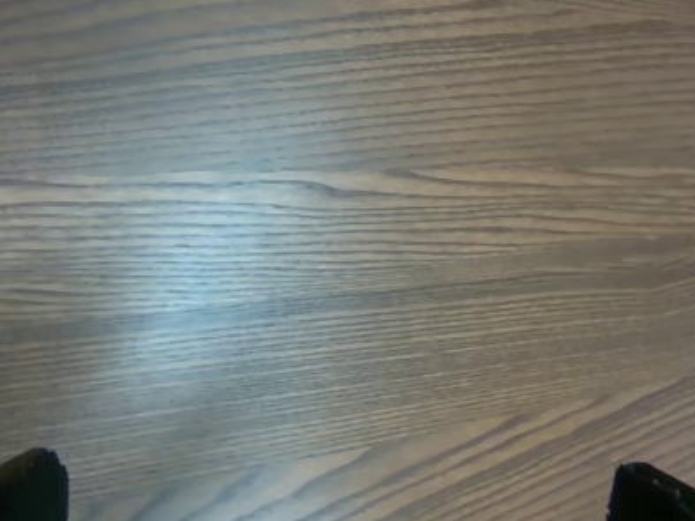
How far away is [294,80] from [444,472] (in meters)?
0.25

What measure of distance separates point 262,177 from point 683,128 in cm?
34.9

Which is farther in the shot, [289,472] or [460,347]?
[460,347]

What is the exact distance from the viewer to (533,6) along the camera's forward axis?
16.27 inches

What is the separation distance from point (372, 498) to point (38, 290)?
0.21 m

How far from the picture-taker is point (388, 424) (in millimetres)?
339

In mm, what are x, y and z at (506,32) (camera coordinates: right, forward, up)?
(110, 402, 158)

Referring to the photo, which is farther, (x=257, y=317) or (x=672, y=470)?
(x=672, y=470)

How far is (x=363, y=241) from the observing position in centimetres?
34.5

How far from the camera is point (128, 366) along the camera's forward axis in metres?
0.29

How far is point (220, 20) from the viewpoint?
0.33 m

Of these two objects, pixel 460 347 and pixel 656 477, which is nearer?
pixel 656 477

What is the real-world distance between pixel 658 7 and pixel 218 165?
1.254 ft

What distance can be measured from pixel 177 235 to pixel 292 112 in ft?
0.32

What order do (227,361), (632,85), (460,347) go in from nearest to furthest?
(227,361) < (460,347) < (632,85)

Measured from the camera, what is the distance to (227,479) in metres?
0.30

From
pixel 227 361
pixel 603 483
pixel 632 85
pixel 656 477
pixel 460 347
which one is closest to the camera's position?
pixel 656 477

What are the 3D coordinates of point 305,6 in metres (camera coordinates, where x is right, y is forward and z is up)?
(-0.025, 0.345, 0.151)

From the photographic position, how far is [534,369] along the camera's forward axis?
38.3 centimetres

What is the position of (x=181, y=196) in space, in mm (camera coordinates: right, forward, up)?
(-89, 306, 34)

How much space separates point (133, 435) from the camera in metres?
0.29

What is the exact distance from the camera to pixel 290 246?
0.33 metres

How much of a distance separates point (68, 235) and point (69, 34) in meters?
0.10
